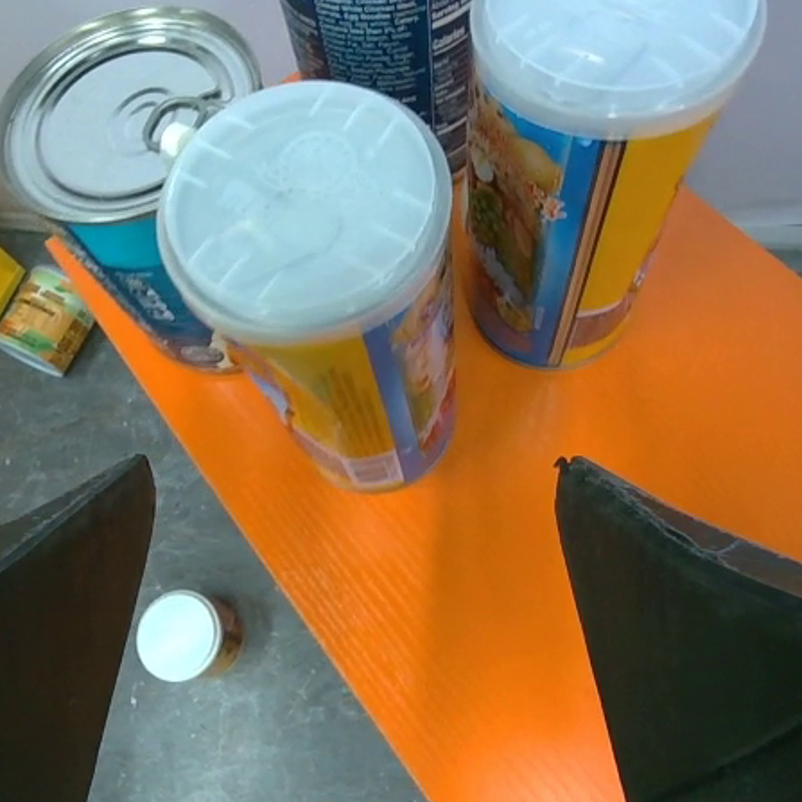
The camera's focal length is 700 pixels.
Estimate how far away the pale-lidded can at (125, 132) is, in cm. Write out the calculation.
True size ≈ 9.4 cm
Edges: (111, 295), (136, 9)
Size in pixels = √((136 - 111)² + (295 - 9)²) = 287 px
Depth = focal length × true size / size in pixels = 700 × 9.4 / 287 = 22.9 cm
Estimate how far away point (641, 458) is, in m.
0.263
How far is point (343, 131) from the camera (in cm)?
15.6
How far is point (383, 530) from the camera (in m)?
0.267
